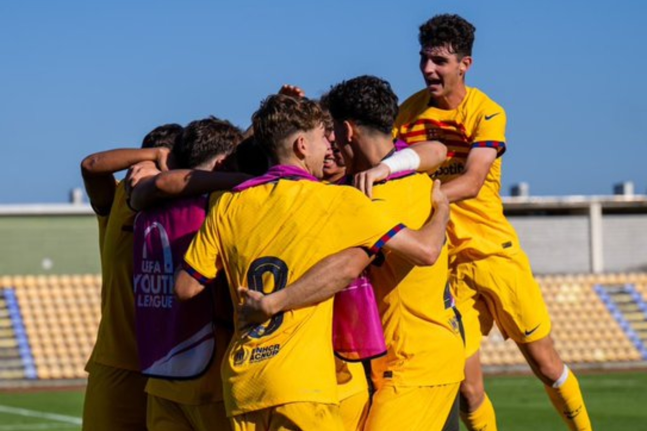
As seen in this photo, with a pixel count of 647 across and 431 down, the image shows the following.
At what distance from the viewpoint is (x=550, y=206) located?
79250 millimetres

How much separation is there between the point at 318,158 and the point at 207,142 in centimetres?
104

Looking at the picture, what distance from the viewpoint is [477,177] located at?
14703mm

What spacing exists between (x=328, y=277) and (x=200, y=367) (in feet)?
3.90

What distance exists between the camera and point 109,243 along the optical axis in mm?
13703

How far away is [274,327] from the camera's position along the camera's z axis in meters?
10.9

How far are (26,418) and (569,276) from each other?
25.1 metres

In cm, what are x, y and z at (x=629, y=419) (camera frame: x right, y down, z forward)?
(384, 256, 3156)

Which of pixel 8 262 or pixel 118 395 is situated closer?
pixel 118 395

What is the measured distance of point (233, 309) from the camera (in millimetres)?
11680

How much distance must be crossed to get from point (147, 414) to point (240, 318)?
1.49 m

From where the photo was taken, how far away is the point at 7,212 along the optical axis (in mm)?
71125

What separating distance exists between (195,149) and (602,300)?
45.4 meters

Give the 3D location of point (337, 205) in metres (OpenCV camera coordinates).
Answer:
(0.06, -0.04, 10.91)

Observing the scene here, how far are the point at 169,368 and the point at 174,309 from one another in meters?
0.28

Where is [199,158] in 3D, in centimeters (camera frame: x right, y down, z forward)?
(-60, -28, 1223)

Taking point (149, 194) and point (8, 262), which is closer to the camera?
point (149, 194)

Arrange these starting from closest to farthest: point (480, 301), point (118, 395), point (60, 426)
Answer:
point (118, 395) → point (480, 301) → point (60, 426)

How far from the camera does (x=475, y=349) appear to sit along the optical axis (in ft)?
55.0

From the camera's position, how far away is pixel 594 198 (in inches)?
3095

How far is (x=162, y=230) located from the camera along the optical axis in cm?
1210

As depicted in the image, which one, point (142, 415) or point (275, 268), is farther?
point (142, 415)

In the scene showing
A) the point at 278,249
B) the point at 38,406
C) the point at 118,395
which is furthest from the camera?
the point at 38,406
